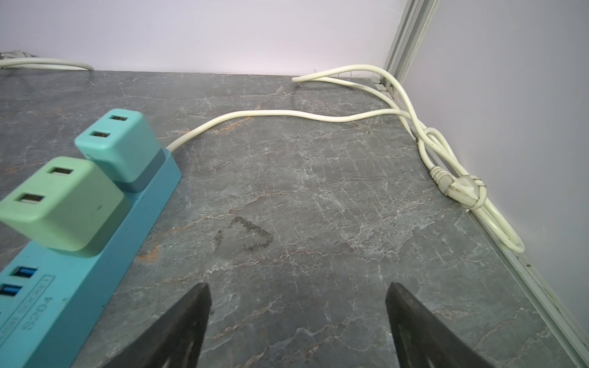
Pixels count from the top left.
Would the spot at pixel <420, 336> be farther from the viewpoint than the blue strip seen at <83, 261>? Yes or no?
no
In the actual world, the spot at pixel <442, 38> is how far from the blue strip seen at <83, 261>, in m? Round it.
0.49 metres
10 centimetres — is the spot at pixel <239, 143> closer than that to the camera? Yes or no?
no
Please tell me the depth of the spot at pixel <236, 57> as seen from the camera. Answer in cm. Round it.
37 centimetres
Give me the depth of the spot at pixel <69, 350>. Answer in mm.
119 millimetres
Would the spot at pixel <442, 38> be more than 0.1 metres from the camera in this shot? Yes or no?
yes
